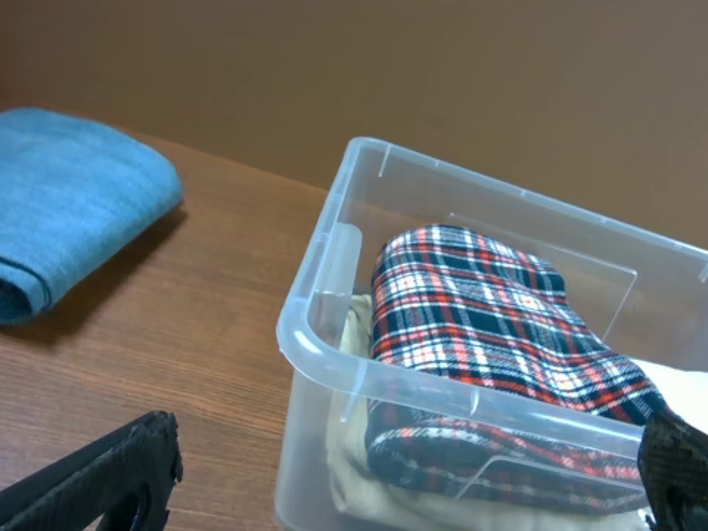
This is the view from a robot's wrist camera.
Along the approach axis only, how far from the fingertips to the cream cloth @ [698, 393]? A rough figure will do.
~23 cm
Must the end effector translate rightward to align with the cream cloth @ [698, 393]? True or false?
true
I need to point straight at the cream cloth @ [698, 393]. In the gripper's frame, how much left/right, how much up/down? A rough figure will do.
right: 23 cm, down: 19 cm
